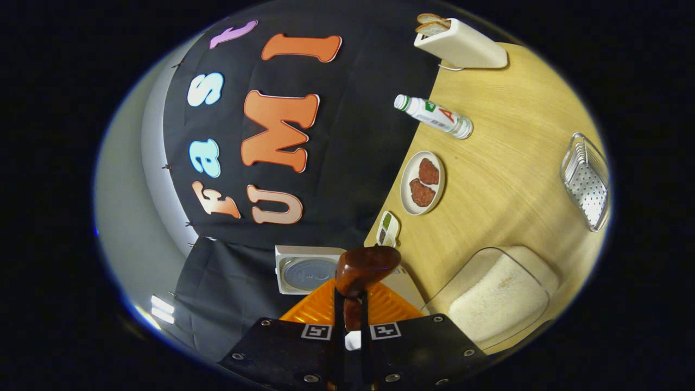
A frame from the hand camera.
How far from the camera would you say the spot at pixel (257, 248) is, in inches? 42.5 in.
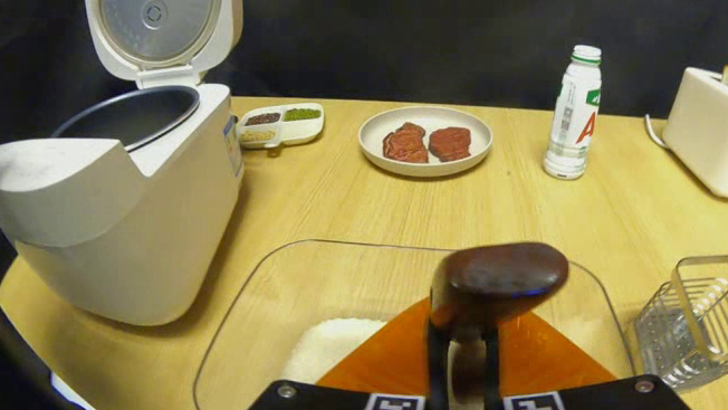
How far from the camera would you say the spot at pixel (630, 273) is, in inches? 10.8 in.
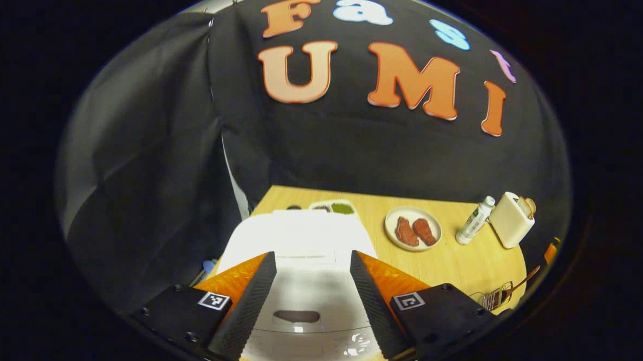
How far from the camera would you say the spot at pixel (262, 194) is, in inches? 37.7 in.
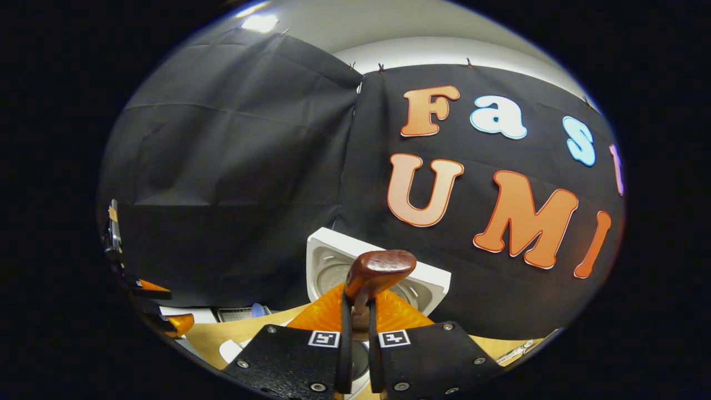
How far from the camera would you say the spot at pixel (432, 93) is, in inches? 23.9 in.
